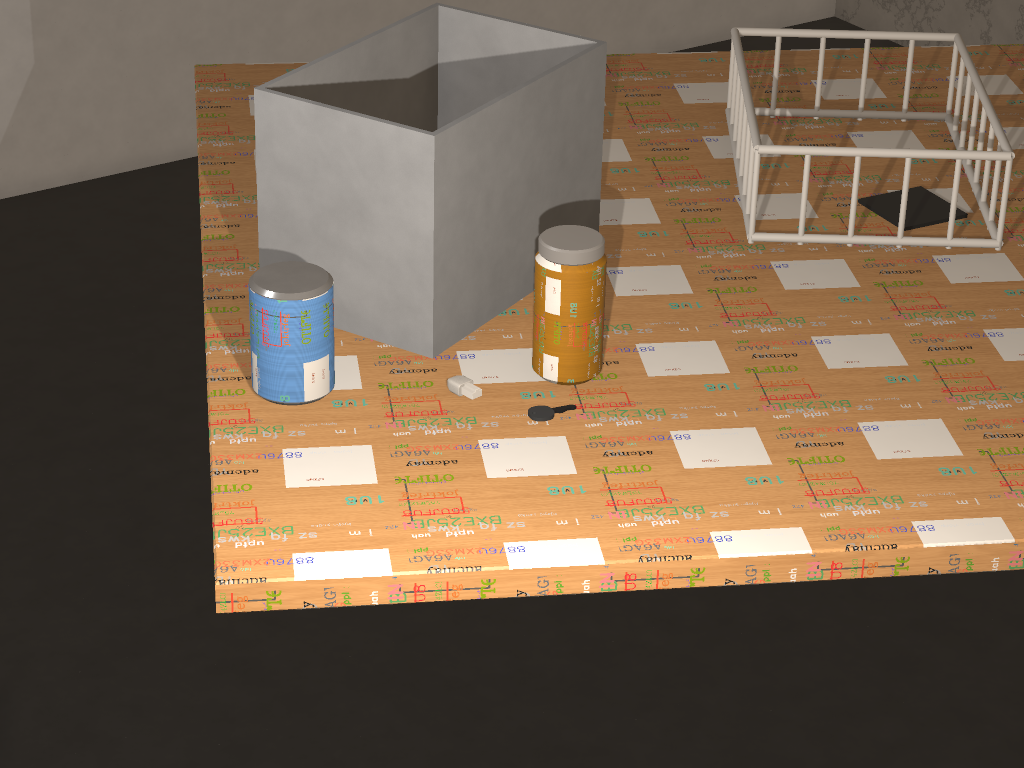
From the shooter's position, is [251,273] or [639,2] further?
[639,2]

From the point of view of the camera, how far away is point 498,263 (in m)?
2.218

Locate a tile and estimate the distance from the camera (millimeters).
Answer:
(917, 208), 2482 millimeters

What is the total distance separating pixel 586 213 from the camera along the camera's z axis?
234.4 cm

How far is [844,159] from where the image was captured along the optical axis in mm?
2610

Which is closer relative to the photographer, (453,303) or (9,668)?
(453,303)

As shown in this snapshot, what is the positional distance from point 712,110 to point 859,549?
3.155 feet

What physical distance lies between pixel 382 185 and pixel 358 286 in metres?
0.112

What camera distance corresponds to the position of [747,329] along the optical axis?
2.229 m

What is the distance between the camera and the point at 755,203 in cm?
238.3

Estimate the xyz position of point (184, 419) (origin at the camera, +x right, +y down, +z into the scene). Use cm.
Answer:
(-54.8, 5.9, 392.8)

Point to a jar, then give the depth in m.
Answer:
[569, 304], 2.076 m

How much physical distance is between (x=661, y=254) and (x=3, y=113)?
2580 millimetres

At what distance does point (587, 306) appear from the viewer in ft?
6.829

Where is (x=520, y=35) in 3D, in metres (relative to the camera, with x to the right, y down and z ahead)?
(0.008, -0.346, 2.329)

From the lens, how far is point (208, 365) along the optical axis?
2140 mm

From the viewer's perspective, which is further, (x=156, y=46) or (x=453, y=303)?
(x=156, y=46)

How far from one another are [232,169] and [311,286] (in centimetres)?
54.5

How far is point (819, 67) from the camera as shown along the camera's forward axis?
8.816 feet
